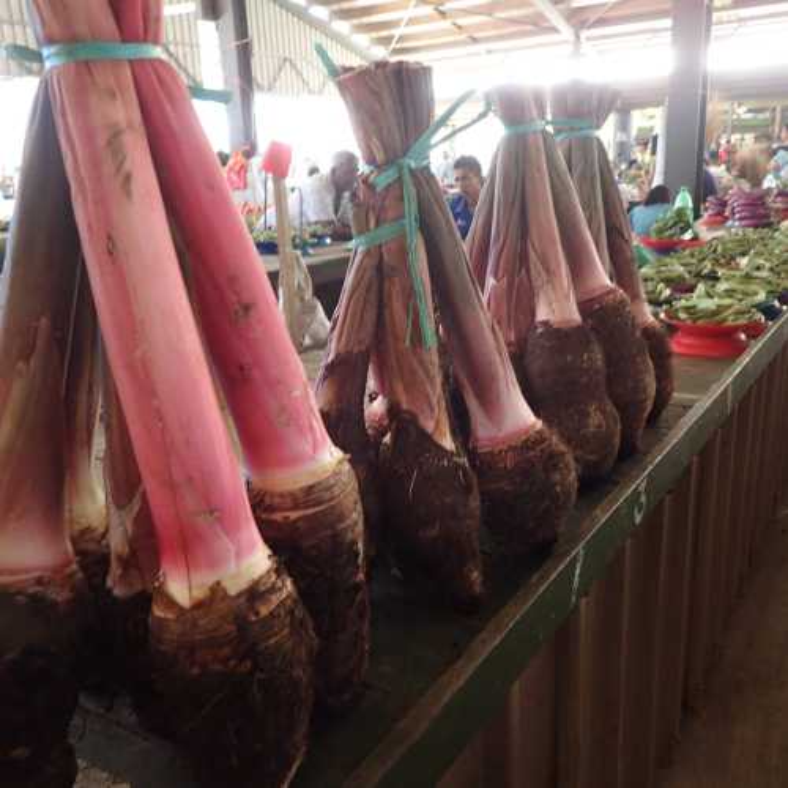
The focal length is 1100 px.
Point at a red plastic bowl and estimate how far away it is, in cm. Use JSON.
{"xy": [711, 338], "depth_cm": 226.7}
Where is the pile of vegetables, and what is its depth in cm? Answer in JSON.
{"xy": [431, 366], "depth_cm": 117.9}
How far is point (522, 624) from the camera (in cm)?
120.2
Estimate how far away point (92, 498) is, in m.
1.070
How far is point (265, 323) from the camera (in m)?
0.982
